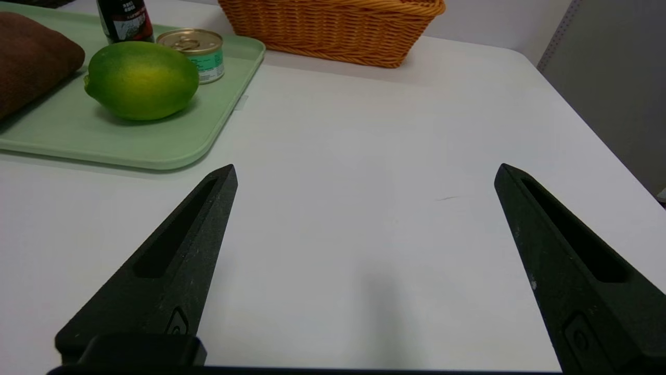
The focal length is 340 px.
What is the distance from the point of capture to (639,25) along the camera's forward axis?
0.737m

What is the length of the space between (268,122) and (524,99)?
1.086ft

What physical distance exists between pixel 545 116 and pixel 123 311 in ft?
1.517

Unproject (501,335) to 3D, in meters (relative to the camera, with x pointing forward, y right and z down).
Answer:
(0.189, 0.094, 0.082)

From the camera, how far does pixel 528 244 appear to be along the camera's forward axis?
0.096 meters

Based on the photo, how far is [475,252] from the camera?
232 mm

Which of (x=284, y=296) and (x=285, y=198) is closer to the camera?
(x=284, y=296)

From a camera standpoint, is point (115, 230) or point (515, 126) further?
point (515, 126)

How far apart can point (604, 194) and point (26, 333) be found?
16.60 inches

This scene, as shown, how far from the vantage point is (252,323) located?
179 millimetres

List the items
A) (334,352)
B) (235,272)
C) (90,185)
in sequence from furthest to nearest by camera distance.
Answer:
(90,185) > (235,272) > (334,352)

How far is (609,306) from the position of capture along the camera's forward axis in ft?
0.212

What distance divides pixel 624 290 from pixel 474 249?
6.75 inches

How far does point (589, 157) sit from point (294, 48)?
0.366 metres

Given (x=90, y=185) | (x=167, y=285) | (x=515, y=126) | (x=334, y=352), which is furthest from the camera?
(x=515, y=126)

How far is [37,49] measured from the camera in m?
0.288

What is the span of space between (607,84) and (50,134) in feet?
3.522

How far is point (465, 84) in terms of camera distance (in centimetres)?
44.4

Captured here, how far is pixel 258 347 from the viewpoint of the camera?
0.170 metres

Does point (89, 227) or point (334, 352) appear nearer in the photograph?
point (334, 352)

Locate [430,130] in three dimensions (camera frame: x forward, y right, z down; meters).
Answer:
(0.347, 0.097, -0.061)

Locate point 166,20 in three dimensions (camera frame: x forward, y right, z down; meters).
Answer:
(0.475, -0.241, -0.240)

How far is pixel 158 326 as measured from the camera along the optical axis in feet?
0.215
